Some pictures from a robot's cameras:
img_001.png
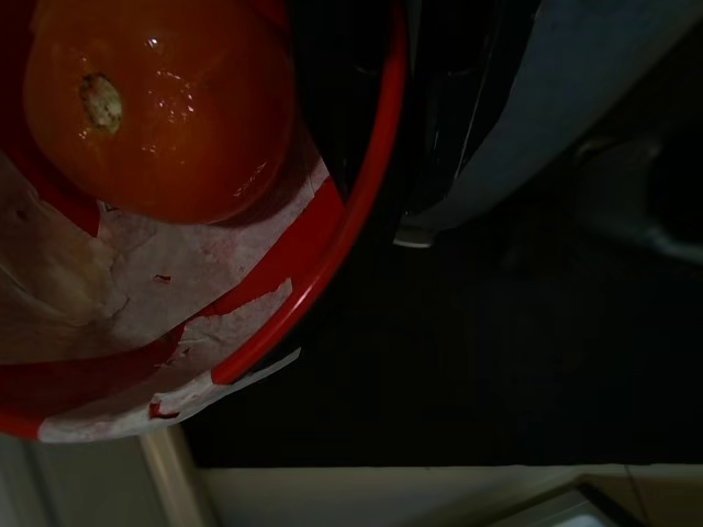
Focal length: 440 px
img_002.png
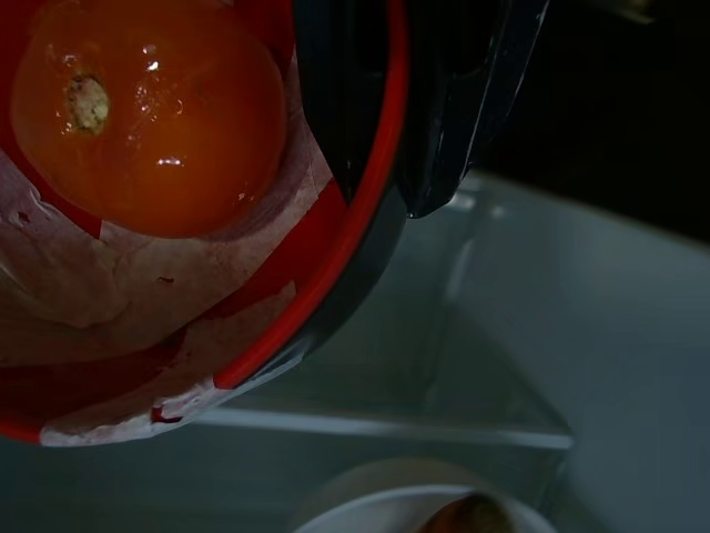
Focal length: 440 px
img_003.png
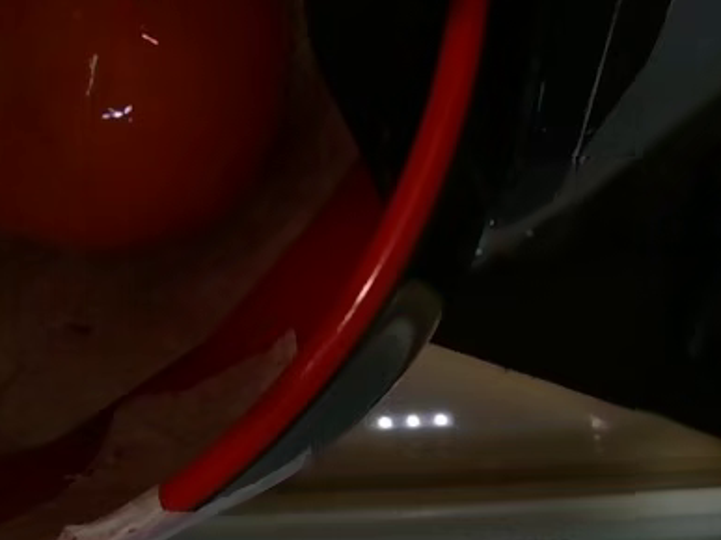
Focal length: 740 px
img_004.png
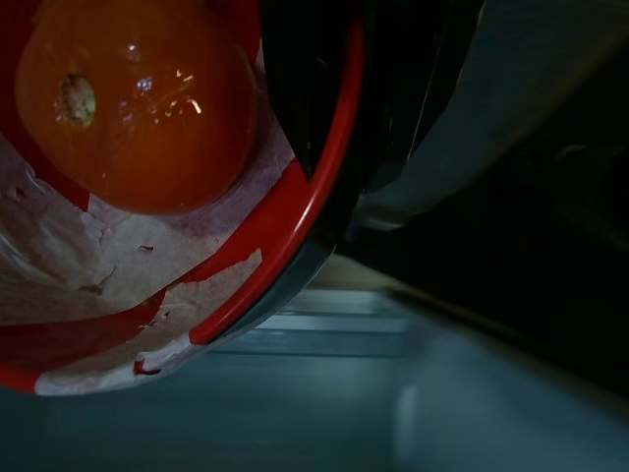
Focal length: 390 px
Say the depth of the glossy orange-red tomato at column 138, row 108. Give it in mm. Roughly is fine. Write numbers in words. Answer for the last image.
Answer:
Ninety-two millimetres.
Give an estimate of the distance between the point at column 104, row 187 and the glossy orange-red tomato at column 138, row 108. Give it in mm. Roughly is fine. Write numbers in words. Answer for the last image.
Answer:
Twenty-eight millimetres.
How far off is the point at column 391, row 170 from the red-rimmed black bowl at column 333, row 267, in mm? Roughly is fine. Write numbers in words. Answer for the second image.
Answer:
Sixteen millimetres.
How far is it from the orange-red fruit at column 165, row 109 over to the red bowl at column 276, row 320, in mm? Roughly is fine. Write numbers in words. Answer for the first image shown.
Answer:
Fifty-three millimetres.
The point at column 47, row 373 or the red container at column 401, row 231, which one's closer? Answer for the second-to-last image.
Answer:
The red container at column 401, row 231.
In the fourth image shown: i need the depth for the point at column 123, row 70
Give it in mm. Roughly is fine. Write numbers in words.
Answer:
Ninety-one millimetres.
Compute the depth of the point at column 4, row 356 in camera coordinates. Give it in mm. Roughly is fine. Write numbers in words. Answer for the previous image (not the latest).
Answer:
One hundred thirty-seven millimetres.
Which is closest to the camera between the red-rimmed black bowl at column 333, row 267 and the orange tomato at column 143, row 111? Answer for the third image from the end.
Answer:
The red-rimmed black bowl.
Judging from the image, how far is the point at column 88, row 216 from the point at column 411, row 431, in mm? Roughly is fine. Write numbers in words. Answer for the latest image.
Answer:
Three hundred six millimetres.
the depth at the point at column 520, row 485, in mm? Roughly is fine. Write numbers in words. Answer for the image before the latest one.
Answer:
Six hundred twenty-three millimetres.
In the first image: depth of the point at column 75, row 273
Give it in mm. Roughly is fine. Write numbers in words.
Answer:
One hundred thirty-three millimetres.
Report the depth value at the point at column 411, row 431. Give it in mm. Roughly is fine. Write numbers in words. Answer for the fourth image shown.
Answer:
Three hundred thirty-three millimetres.
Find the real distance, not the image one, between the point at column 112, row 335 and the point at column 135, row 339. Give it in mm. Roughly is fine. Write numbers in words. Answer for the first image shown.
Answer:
Seven millimetres.
